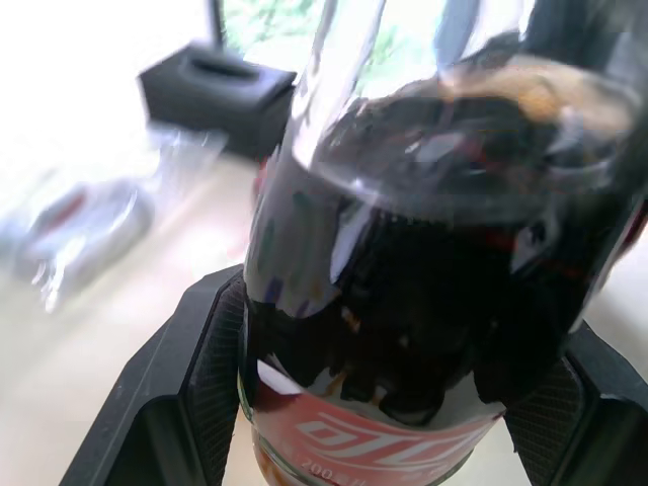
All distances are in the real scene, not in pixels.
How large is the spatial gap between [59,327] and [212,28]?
0.730 m

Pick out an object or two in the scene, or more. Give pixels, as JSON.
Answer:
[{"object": "cola bottle", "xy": [425, 252]}]

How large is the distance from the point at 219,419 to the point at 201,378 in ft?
0.035

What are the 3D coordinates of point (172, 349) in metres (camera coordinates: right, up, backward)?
(-0.024, -0.017, -0.063)

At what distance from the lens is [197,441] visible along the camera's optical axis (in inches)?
2.42

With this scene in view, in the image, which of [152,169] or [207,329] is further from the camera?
[152,169]

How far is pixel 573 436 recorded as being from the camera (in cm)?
6.0

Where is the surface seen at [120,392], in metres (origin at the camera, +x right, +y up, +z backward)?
(-0.030, -0.022, -0.059)

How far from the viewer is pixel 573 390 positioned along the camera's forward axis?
6.1cm

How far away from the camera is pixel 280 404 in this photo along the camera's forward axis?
2.57 inches

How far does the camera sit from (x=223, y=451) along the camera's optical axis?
2.75 inches

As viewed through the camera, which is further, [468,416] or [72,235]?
[72,235]

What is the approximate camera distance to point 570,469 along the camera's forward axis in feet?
0.202

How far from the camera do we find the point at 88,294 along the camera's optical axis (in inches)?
13.64

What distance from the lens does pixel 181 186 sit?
1.442 ft

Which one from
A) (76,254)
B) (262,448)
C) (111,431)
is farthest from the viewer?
(76,254)
